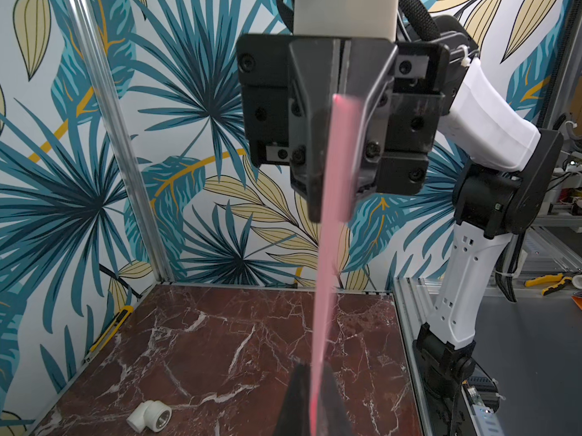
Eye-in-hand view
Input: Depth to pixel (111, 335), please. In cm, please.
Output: About 74.0 cm
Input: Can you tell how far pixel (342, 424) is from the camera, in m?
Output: About 0.066 m
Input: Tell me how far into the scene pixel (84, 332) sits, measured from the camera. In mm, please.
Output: About 700 mm
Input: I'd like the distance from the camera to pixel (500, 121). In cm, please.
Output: About 29.6 cm
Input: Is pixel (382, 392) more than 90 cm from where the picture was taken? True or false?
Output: False
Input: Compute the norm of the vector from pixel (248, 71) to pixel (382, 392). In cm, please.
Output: About 60.5 cm
